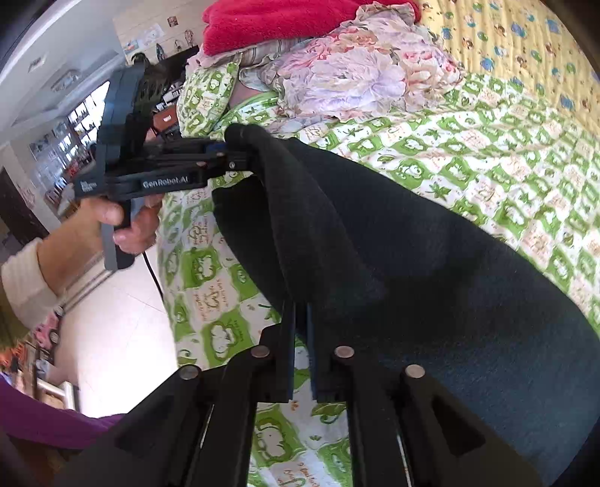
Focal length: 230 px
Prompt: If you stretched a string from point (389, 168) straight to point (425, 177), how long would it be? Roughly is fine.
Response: I'd say 0.04m.

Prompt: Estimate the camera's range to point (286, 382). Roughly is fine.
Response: It's 0.07m away.

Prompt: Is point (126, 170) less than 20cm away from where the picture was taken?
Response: Yes.

